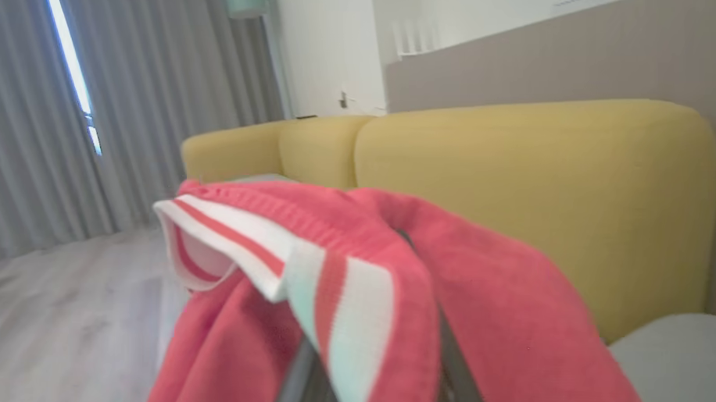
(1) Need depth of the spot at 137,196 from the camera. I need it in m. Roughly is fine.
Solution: 3.14 m or so.
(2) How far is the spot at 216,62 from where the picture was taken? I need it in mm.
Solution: 3243 mm.
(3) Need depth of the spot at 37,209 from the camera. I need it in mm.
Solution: It's about 2880 mm away.
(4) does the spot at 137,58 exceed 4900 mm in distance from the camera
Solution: No
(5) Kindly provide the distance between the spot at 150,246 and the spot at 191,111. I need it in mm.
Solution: ~1234 mm
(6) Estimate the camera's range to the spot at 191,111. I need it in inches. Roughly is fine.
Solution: About 127 in.
